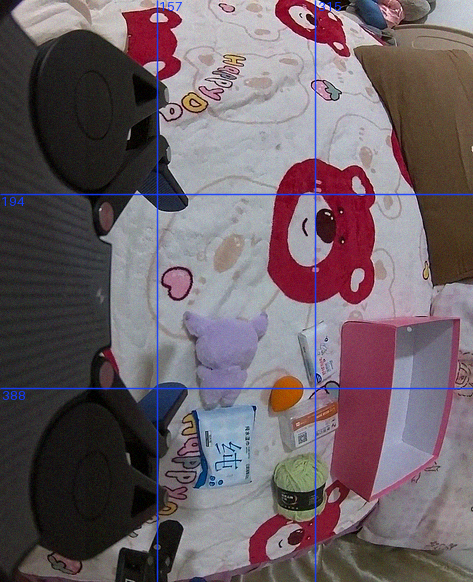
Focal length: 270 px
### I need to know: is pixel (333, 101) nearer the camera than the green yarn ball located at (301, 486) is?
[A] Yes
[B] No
B

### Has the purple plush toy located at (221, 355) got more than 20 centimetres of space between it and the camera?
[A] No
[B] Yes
B

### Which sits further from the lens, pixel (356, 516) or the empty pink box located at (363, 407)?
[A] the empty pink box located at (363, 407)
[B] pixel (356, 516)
B

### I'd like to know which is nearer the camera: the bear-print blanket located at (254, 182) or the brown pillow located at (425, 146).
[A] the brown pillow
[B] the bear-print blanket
B

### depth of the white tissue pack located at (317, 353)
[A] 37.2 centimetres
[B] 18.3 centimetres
A

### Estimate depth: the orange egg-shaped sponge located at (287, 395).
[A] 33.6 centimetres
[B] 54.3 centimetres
A

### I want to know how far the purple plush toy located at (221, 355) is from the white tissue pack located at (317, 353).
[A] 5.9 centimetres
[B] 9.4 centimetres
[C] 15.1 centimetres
C

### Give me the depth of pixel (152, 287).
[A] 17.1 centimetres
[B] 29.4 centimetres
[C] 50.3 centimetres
B

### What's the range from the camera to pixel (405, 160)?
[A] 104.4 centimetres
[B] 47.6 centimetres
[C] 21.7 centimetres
B

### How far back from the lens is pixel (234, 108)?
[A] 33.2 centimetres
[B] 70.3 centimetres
A

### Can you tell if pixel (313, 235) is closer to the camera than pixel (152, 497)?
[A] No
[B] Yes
A

